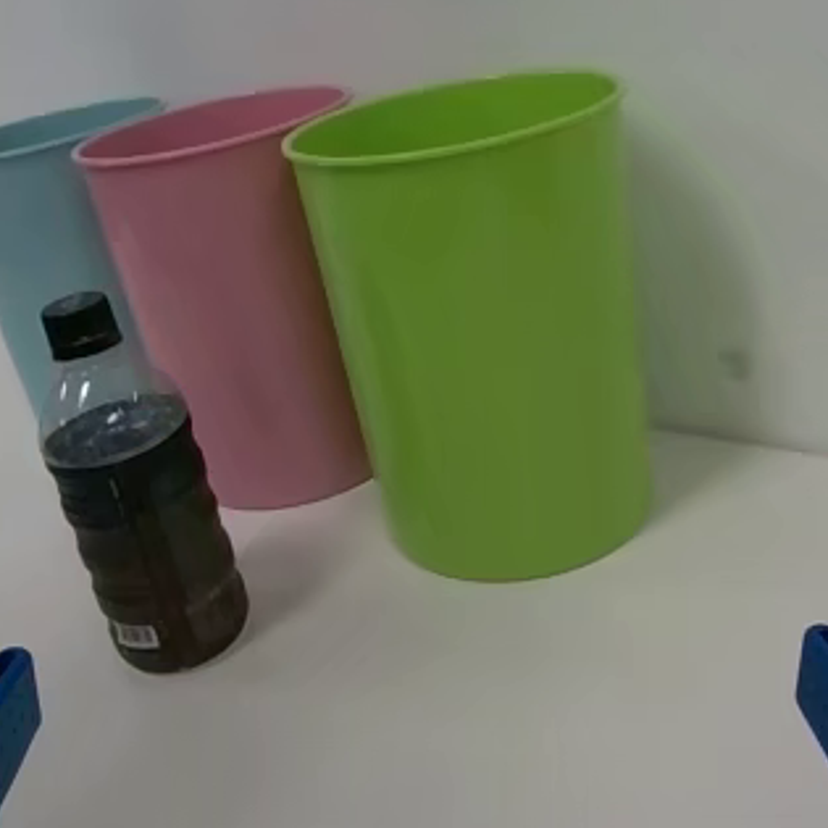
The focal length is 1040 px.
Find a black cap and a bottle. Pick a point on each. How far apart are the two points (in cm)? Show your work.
Black cap: at (80, 324), depth ≈ 44.6 cm
Bottle: at (132, 477), depth ≈ 45.6 cm
Offset across the image ≈ 7.0 cm
Depth offset = 45.6 − 44.6 = 1.0 cm
Straight-line distance = √(offset across the image² + depth offset²) = √(7.0² + 1.0²) = 7.1 cm
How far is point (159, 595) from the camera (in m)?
0.480
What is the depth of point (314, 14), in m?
0.643
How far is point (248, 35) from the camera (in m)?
0.681
